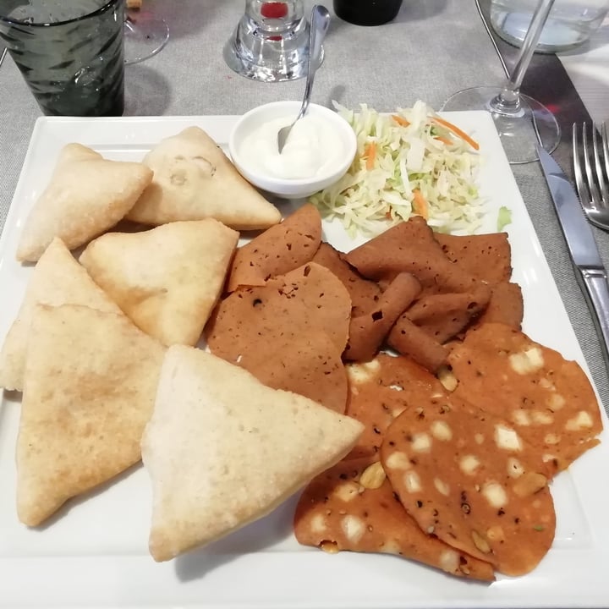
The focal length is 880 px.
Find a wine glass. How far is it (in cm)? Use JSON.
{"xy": [143, 35], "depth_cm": 68.3}
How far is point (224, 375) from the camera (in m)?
0.425
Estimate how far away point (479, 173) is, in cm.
55.0
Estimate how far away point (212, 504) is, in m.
0.398
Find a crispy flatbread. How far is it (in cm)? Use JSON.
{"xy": [228, 450], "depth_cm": 40.5}
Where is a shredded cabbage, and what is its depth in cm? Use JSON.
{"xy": [404, 174], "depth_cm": 53.9}
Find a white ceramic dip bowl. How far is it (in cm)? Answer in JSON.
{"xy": [299, 154], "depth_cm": 52.0}
